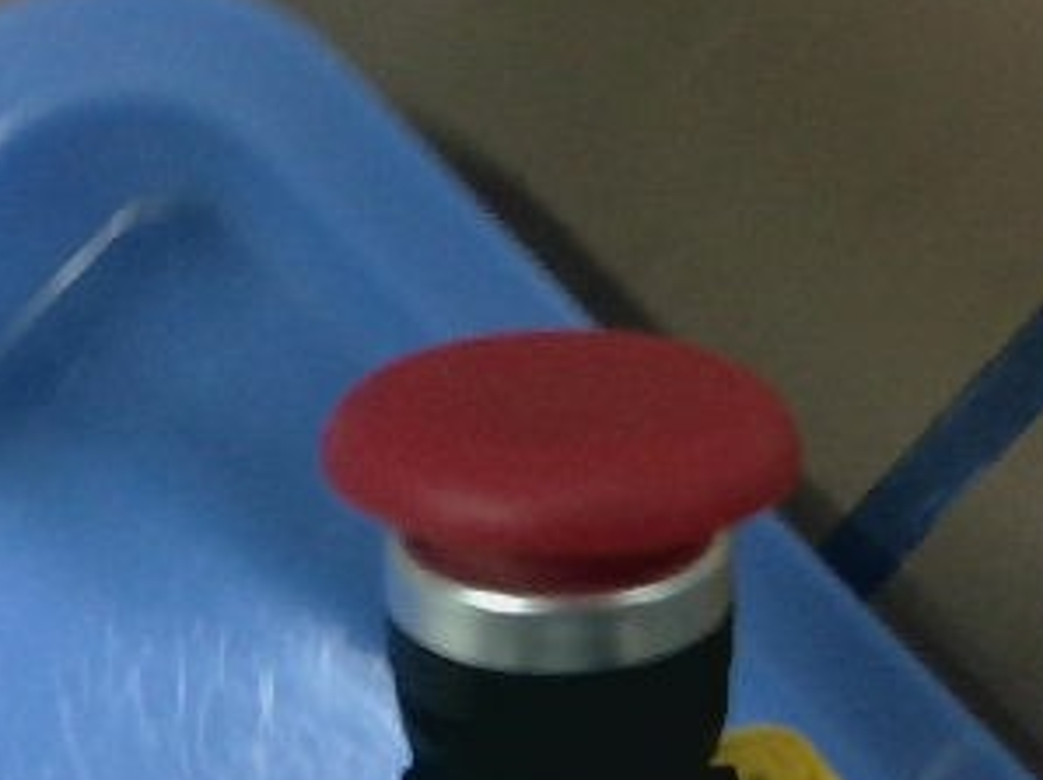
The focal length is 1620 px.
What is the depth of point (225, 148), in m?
0.20
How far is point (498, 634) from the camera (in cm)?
12.9
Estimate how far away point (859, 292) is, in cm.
22.7
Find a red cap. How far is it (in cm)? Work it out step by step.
Pixel: (540, 463)
Edges: (331, 472), (796, 450)
Apparent size = √((796 − 331)² + (472 − 450)²) = 466 px
Real size ≈ 3.8 cm
Depth = focal length × real size / apparent size = 1620 × 3.8 / 466 = 13.2 cm
